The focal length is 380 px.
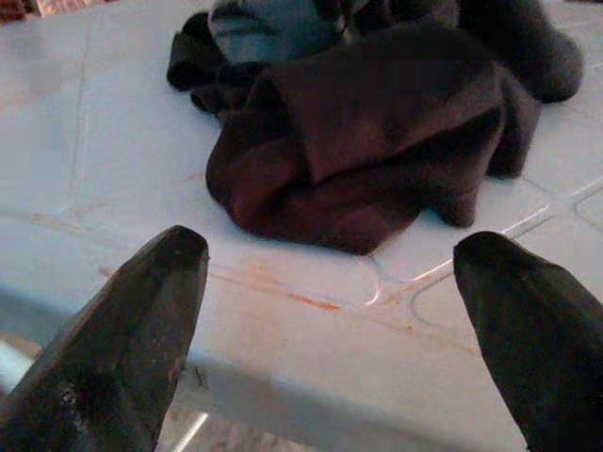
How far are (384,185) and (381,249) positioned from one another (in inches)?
1.02

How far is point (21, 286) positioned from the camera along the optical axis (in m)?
0.140

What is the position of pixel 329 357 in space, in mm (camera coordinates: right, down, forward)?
(9, 43, 121)

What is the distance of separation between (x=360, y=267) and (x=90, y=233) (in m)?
0.112

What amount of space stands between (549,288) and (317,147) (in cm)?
9.5

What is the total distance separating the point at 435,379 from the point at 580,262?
0.302ft

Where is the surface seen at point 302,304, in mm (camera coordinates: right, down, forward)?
(1, 30, 137)

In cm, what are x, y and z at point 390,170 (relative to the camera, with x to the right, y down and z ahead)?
(3.5, -2.0, 15.1)

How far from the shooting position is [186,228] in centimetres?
10.0

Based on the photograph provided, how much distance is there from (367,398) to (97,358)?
80 millimetres

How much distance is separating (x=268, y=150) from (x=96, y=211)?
0.088 meters

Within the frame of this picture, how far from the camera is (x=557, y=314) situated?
65mm

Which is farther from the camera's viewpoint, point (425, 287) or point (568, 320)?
point (425, 287)

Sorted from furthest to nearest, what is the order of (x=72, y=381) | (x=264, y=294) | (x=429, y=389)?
(x=264, y=294), (x=429, y=389), (x=72, y=381)

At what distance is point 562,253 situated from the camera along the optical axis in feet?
0.524

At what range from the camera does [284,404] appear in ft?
0.389

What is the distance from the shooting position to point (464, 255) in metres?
0.097

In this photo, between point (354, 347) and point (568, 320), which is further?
point (354, 347)

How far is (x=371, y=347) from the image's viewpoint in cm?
12.4

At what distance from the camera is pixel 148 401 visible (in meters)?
0.068

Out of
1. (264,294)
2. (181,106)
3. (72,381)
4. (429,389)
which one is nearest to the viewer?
(72,381)

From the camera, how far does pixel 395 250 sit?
15.6 cm
